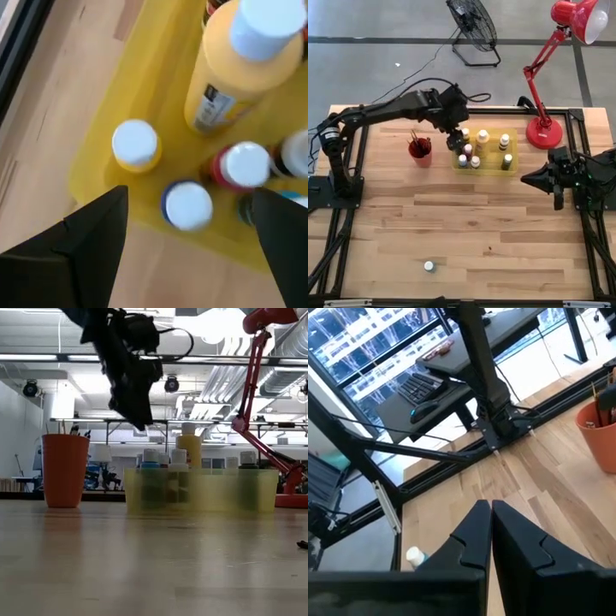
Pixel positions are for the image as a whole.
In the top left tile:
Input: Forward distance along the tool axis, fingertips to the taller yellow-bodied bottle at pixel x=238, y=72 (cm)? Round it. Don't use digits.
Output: Four centimetres.
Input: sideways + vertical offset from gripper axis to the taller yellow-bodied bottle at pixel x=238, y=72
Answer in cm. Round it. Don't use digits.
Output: Right by two centimetres, up by five centimetres.
